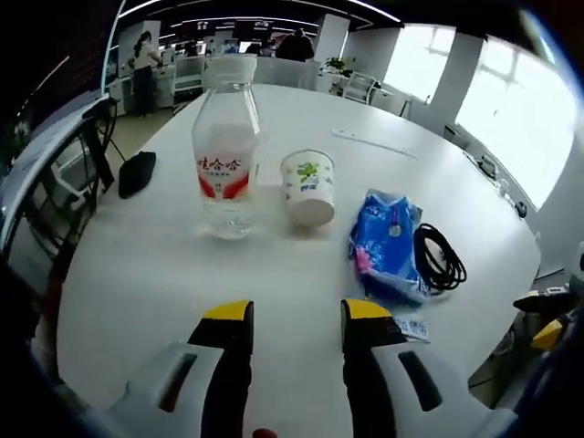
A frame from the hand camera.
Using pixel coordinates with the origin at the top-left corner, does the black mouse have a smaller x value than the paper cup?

yes

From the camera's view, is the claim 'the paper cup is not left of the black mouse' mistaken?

no

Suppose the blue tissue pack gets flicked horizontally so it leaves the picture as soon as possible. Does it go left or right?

right

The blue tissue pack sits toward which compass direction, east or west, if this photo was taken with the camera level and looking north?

east

